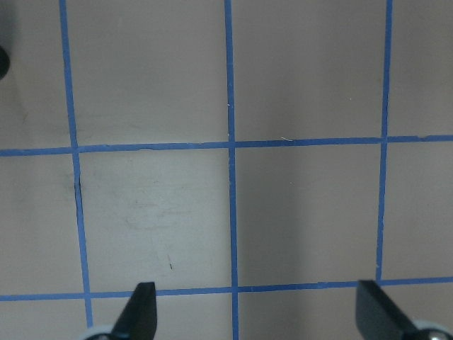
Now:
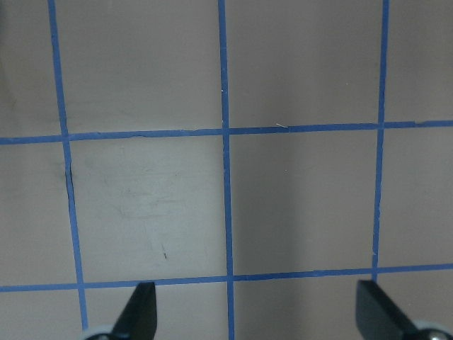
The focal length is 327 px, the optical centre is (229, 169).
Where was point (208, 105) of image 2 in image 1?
[214, 119]
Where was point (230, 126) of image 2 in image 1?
[236, 139]
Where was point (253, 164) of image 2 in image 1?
[258, 177]
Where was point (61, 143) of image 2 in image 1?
[70, 155]
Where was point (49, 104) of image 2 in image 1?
[59, 117]
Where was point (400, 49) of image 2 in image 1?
[403, 65]
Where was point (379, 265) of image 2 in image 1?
[382, 278]
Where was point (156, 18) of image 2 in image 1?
[164, 34]
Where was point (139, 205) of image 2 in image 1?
[145, 216]
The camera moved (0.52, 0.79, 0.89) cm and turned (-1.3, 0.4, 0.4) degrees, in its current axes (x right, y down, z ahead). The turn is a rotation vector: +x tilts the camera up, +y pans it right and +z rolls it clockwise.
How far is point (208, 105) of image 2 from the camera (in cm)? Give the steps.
Match in image 1: (214, 119)
Lens distortion: small
With the camera's turn undone = (214, 119) rotated by (1.3, -0.4, -0.4) degrees = (211, 111)
Parallax in y = 111 - 105 = 6 px, too small to triangulate
Depth by eye ≈ 49.1 cm
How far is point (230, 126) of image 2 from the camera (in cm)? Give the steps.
Match in image 1: (236, 139)
Lens distortion: small
With the camera's turn undone = (236, 139) rotated by (1.3, -0.4, -0.4) degrees = (233, 131)
Parallax in y = 131 - 126 = 5 px, too small to triangulate
Depth by eye ≈ 49.7 cm
